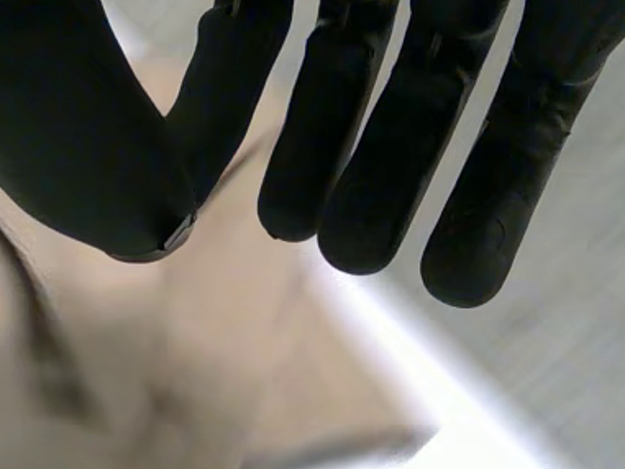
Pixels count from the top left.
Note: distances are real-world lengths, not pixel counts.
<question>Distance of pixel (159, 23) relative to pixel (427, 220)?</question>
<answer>~39.9 centimetres</answer>
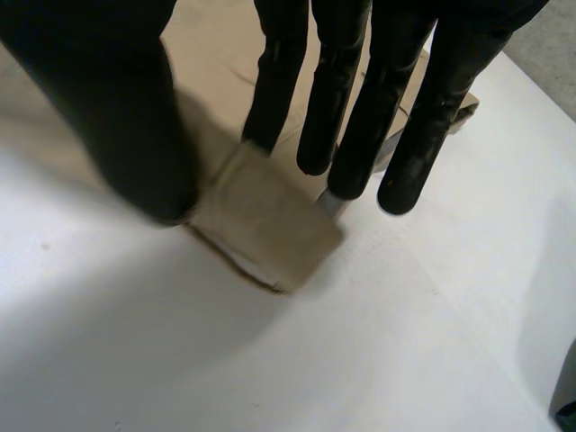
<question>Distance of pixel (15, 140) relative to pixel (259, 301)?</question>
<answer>~13.6 centimetres</answer>
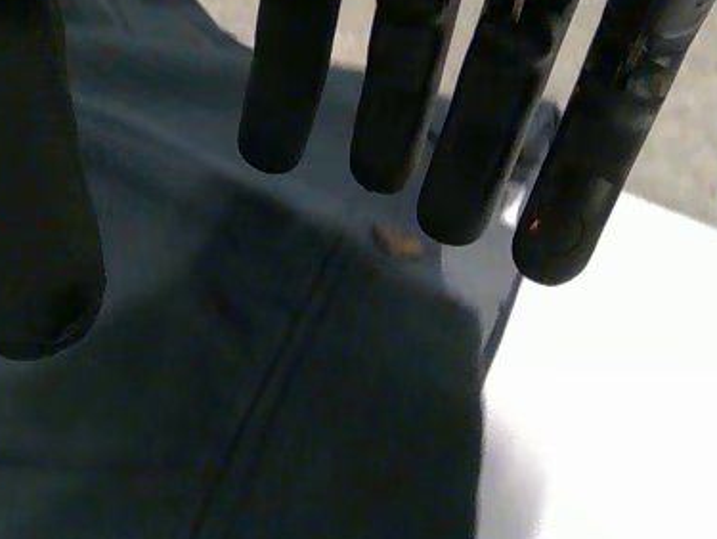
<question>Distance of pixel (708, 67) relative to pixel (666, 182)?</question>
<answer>~8.6 centimetres</answer>
